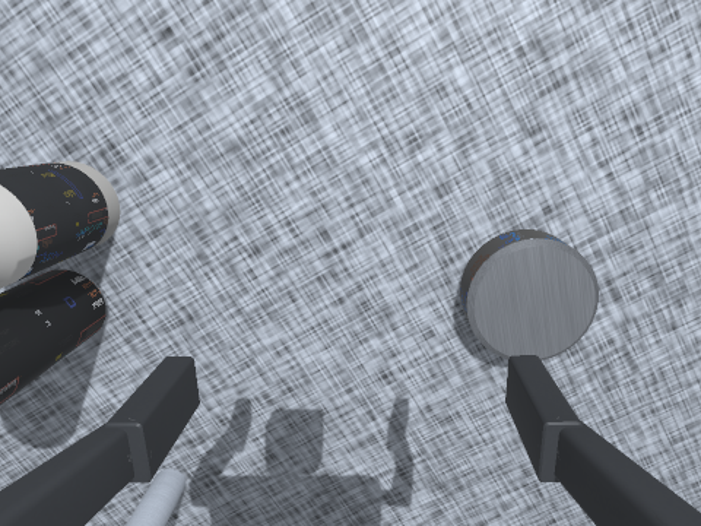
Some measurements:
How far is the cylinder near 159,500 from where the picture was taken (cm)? approx. 36.1cm
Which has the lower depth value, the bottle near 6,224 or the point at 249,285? the bottle near 6,224
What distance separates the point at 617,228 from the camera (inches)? approx. 12.6in
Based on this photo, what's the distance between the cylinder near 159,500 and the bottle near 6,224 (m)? approx. 0.229m
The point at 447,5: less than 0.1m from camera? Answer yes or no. no
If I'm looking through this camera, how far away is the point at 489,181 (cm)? approx. 31.6cm
